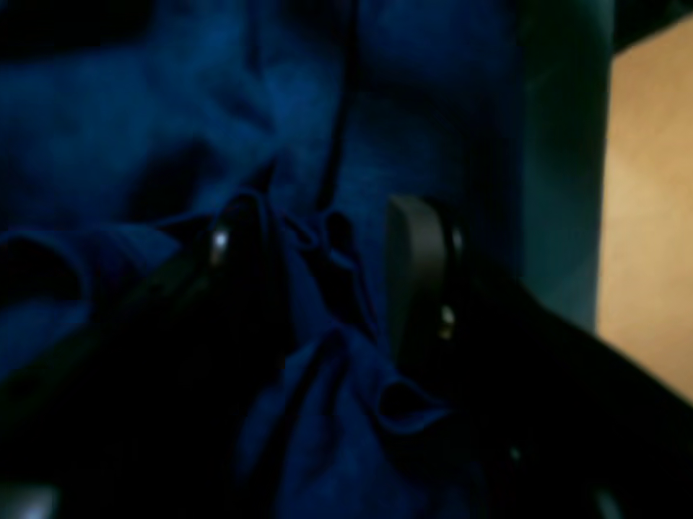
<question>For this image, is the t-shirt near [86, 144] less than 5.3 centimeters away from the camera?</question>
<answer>no</answer>
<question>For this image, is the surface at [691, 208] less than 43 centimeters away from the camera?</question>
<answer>no</answer>
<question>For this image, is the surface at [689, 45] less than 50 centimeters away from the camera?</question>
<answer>no</answer>
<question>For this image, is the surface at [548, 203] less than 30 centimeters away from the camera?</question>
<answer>yes</answer>
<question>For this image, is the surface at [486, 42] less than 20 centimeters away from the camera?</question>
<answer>yes</answer>
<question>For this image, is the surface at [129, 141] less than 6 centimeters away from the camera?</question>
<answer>no</answer>
